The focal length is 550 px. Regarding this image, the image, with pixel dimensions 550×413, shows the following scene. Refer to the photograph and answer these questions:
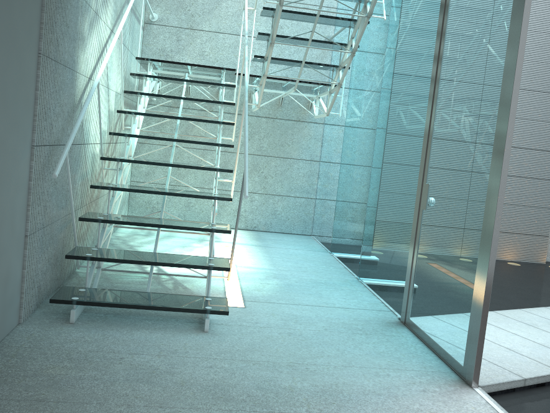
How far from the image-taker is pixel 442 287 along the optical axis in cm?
270

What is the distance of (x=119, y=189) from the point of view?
321 centimetres

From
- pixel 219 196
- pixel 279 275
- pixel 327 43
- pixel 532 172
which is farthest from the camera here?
pixel 532 172

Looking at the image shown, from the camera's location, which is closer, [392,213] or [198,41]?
[392,213]

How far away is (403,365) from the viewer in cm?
251

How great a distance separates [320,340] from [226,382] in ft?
2.37

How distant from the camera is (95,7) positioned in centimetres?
330

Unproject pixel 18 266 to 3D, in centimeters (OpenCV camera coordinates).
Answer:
(-113, 26, 242)

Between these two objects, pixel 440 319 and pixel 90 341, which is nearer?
pixel 90 341

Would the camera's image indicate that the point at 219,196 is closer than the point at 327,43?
Yes

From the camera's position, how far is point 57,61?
2628 millimetres

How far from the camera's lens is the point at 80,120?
279 cm

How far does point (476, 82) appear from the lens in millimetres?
2534

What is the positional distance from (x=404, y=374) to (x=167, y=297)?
1.19m

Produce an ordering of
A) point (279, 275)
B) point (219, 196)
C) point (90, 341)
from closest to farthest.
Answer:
point (90, 341)
point (219, 196)
point (279, 275)

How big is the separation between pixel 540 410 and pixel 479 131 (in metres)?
1.21

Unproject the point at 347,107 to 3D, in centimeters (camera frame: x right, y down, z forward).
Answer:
(65, -89, 488)

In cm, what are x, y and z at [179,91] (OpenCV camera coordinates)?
(-99, -118, 563)

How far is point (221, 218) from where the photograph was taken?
5.84 meters

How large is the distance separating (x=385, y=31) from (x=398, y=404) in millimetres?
2773

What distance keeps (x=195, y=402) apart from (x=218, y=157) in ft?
6.83

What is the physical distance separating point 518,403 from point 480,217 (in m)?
0.80

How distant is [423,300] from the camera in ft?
9.57
